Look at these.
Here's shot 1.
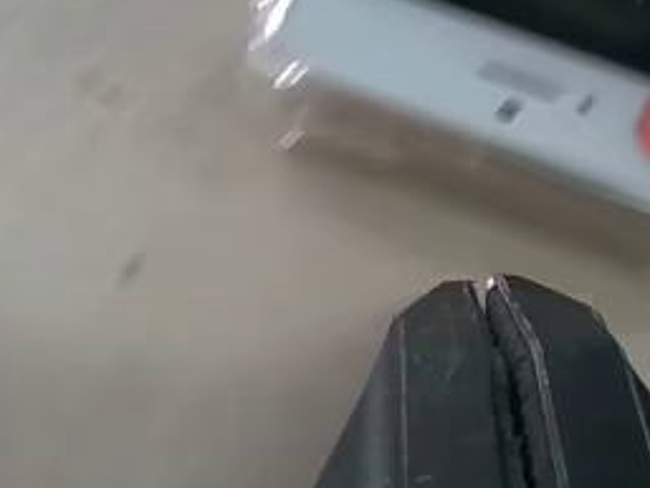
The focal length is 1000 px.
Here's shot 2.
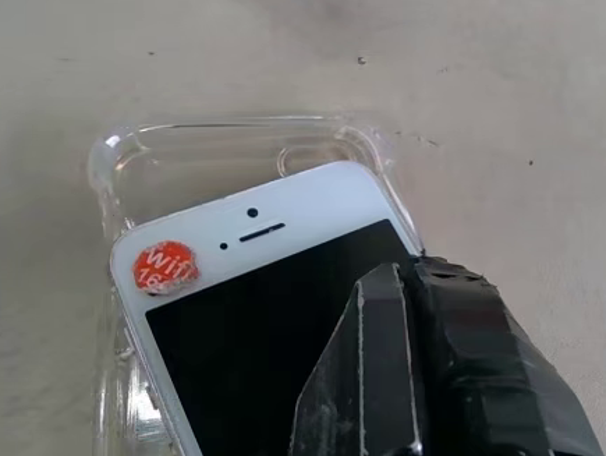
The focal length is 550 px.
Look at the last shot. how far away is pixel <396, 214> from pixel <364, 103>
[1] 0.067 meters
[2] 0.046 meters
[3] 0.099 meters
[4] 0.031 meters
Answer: 4
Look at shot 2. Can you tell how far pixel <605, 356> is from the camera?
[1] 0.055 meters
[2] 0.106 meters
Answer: 2
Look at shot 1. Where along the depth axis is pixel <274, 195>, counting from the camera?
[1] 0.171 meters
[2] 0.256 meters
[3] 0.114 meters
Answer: 3
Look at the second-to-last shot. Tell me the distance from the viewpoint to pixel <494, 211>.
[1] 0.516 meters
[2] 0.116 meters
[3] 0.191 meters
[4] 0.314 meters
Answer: 2
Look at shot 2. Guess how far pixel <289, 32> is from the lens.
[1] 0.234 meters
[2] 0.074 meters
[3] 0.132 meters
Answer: 3
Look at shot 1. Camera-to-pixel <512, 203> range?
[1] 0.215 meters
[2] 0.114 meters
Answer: 2
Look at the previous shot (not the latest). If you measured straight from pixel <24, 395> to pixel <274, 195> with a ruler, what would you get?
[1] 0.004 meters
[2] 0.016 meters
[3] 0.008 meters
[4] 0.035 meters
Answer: 4
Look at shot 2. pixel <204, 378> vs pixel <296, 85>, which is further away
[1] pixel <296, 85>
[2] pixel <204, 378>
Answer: 1
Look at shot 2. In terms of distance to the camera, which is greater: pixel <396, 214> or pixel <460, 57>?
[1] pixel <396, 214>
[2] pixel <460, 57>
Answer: 2
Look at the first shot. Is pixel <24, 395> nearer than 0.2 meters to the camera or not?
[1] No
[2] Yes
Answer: 2
